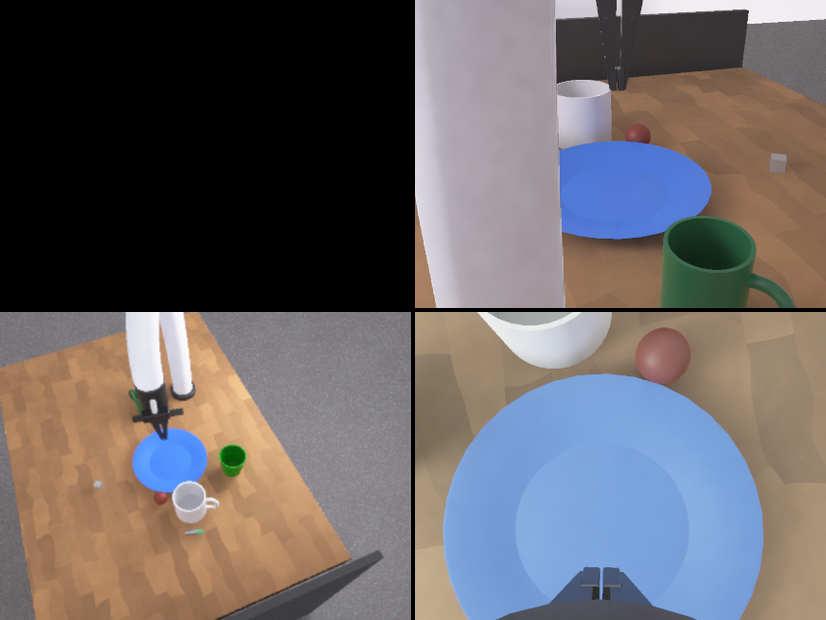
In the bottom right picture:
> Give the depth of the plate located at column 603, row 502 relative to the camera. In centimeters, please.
About 29.0 cm.
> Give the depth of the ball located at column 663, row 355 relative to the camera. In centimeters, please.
About 25.4 cm.
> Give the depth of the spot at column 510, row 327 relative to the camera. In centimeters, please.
About 20.7 cm.
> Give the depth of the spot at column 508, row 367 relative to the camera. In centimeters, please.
About 29.1 cm.
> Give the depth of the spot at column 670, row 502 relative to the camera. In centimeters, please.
About 29.1 cm.
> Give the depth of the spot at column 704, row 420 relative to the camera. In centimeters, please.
About 27.6 cm.
